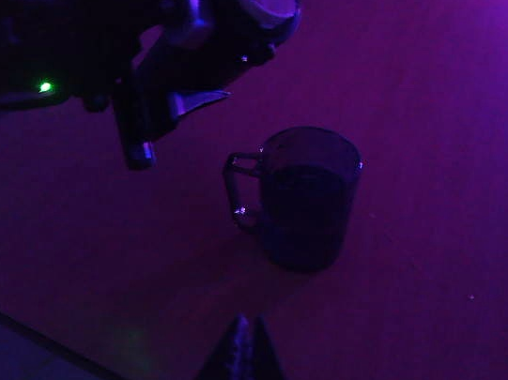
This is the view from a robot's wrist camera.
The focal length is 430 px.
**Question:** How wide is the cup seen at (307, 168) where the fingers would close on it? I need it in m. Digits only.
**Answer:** 0.105

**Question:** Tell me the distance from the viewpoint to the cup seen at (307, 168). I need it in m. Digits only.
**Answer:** 0.359

